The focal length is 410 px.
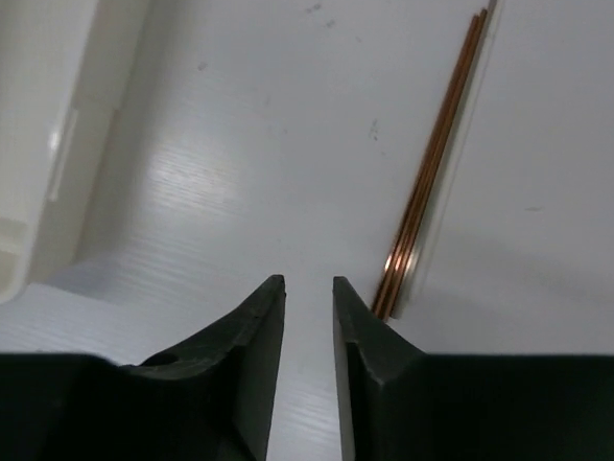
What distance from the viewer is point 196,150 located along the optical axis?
0.26 meters

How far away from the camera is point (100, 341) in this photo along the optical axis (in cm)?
26.7

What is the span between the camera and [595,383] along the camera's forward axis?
0.03 metres

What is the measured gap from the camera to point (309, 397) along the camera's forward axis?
0.890 ft

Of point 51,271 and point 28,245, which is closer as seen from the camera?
point 28,245

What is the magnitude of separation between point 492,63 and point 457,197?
0.09 meters

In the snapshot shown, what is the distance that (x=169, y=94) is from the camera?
26.3 cm

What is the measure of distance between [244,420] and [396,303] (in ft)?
0.65

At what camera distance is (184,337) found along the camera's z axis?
0.27 metres

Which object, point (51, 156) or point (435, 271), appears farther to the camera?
point (435, 271)

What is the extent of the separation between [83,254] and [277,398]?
0.16 metres

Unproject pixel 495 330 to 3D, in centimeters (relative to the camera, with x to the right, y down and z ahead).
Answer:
(12.8, 6.8, 27.2)

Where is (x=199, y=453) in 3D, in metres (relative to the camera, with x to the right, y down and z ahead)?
(-0.016, 0.034, 0.063)

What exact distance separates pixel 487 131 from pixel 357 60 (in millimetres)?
98

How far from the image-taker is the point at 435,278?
0.27 meters

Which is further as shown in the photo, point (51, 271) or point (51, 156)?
point (51, 271)

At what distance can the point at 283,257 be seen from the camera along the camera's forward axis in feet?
0.88

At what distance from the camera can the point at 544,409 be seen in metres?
0.03

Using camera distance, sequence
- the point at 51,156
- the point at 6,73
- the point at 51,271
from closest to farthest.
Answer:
the point at 51,156 → the point at 51,271 → the point at 6,73

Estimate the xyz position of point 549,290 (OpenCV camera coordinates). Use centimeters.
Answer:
(16.6, 4.1, 27.2)

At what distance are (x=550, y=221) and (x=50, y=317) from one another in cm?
33.5

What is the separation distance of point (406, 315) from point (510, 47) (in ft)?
0.63

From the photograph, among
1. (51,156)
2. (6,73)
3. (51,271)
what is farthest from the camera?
(6,73)
